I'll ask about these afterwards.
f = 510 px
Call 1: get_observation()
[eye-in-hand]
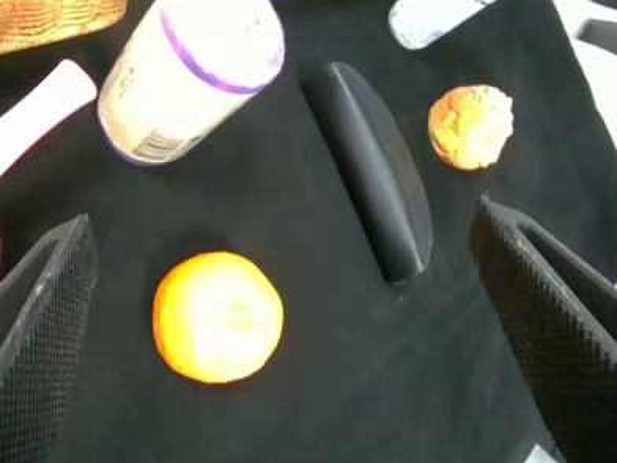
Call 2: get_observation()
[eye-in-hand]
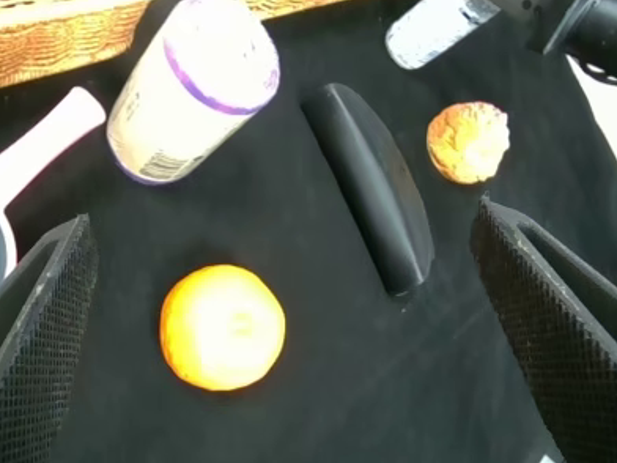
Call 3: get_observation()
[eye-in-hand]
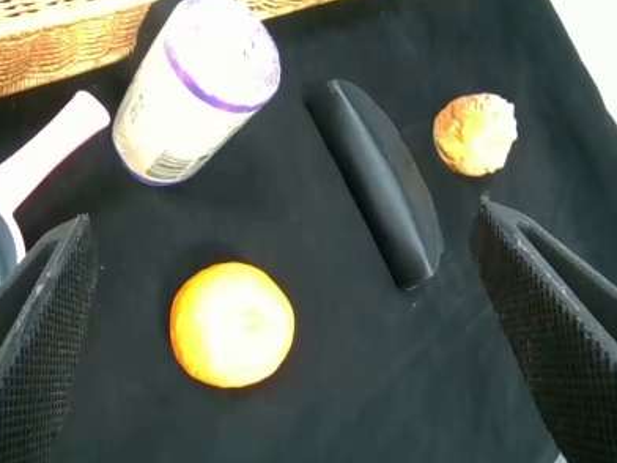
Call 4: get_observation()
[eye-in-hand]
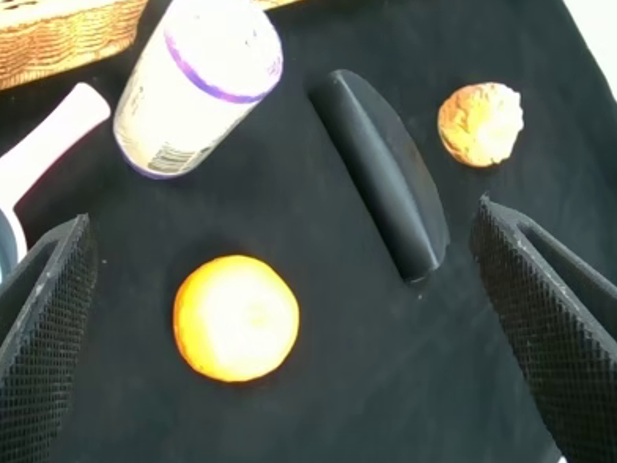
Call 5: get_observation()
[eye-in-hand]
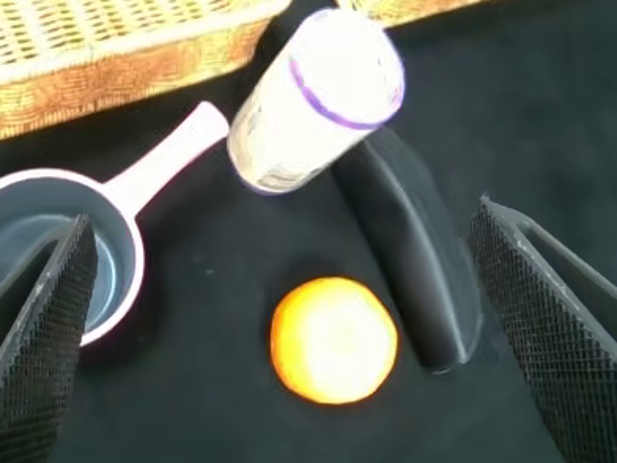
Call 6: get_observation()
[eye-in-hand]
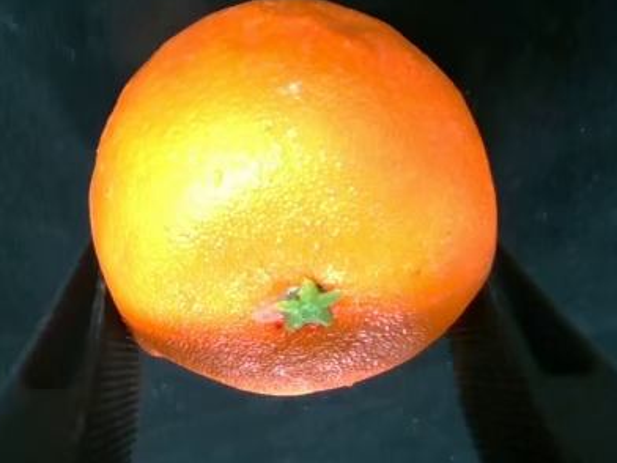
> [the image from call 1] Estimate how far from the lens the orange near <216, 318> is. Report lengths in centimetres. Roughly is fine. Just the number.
27
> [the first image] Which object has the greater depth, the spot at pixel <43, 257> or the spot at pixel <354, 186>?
spot at pixel <354, 186>
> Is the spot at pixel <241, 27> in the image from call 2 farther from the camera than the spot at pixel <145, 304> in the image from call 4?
No
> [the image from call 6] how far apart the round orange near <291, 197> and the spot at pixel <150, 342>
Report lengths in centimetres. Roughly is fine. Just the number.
4
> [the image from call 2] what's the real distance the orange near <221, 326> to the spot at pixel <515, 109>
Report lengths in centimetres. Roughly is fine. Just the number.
49
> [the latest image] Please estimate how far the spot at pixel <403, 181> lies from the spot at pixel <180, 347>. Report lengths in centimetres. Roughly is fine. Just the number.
5
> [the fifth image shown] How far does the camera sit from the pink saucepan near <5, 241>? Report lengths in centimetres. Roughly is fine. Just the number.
26
